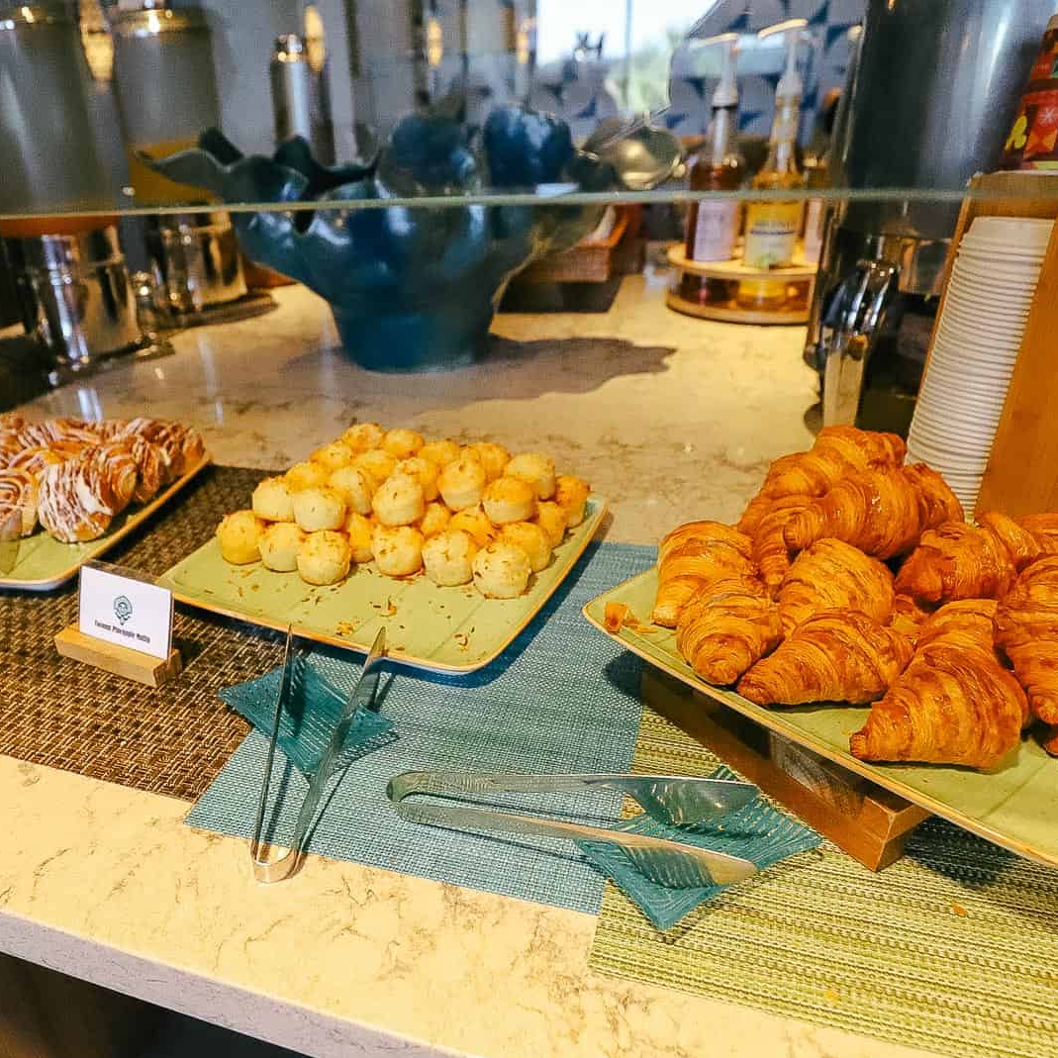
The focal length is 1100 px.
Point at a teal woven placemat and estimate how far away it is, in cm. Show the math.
Location: (476, 734)
Opposite edges: (188, 823), (636, 670)
Size in the image = sqrt((636 - 188)^2 + (823 - 670)^2) = 473 px
Actual size: about 31.8 cm
Depth = focal length * actual size / size in the image = 1100 * 31.8 / 473 = 74.0 cm
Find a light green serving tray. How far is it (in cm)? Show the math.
Location: (380, 602)
Opposite edges: (162, 581), (540, 606)
Size in the image = sqrt((540 - 162)^2 + (606 - 581)^2) = 379 px
Actual size: about 29.2 cm
Depth = focal length * actual size / size in the image = 1100 * 29.2 / 379 = 84.7 cm
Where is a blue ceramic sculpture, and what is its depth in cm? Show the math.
Location: (409, 249)
Opposite edges: (166, 175), (601, 214)
Size in the image = sqrt((601 - 166)^2 + (214 - 175)^2) = 437 px
Actual size: about 49.1 cm
Depth = focal length * actual size / size in the image = 1100 * 49.1 / 437 = 123.6 cm
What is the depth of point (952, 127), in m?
0.946
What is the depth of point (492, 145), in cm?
106.1
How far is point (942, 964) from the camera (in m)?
0.573
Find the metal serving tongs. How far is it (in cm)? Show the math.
Location: (638, 850)
Opposite edges: (385, 786), (752, 864)
Size in the image = sqrt((752 - 385)^2 + (864 - 786)^2) = 375 px
Actual size: about 22.2 cm
Depth = focal length * actual size / size in the image = 1100 * 22.2 / 375 = 65.1 cm
